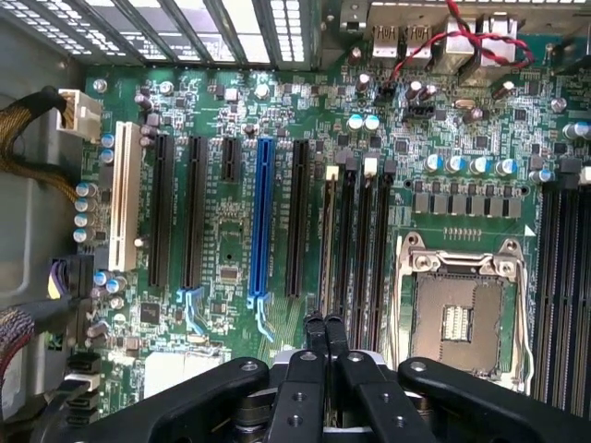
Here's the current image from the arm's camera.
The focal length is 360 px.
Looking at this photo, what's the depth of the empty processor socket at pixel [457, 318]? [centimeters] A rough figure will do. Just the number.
21
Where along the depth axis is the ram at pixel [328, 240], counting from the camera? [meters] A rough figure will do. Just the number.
0.21
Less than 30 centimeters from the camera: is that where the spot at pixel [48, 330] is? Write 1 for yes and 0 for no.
1
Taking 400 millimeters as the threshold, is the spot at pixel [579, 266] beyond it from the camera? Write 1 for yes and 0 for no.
0
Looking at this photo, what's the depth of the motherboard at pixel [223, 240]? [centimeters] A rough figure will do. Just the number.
22
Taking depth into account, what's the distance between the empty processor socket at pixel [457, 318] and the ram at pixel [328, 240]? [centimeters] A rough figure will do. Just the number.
9
